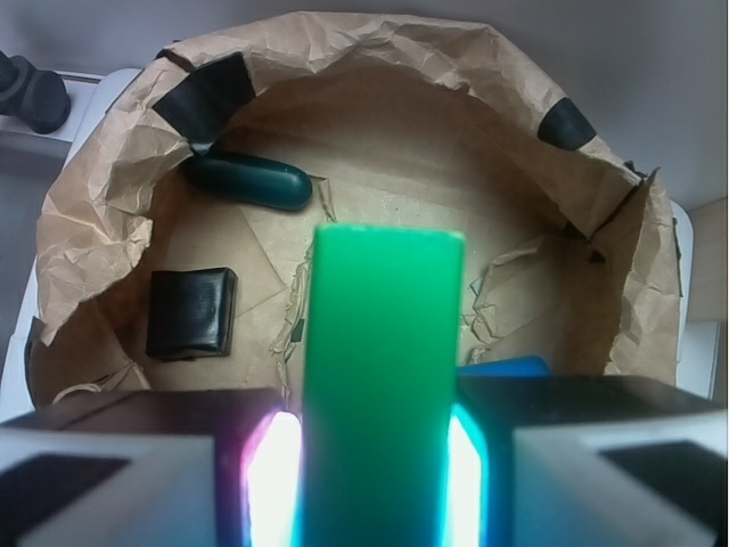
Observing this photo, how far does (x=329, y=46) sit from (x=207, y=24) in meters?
0.10

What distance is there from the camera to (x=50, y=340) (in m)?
0.11

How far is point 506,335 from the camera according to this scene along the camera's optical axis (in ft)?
0.77

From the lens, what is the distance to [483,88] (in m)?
0.16

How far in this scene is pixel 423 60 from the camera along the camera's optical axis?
0.16m

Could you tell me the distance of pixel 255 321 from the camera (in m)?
0.22

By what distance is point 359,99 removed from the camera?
20.1 cm

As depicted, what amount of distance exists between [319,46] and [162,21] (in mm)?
119

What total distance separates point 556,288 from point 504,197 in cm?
6.8

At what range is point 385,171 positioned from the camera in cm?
24.0

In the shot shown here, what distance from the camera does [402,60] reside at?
0.508ft

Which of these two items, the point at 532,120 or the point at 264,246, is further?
the point at 264,246

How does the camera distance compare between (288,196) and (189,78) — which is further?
(288,196)

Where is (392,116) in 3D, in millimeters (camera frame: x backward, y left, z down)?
(-211, -26, -92)

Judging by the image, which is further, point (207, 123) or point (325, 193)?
point (325, 193)

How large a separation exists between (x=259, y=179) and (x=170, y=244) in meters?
0.07

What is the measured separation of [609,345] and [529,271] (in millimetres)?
105

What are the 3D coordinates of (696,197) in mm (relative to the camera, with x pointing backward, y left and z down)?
(-235, -241, -56)

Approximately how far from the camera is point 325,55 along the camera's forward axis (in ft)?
0.48

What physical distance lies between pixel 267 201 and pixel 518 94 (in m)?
0.14

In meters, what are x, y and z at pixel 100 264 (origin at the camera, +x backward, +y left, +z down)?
(-0.129, 0.087, -0.005)
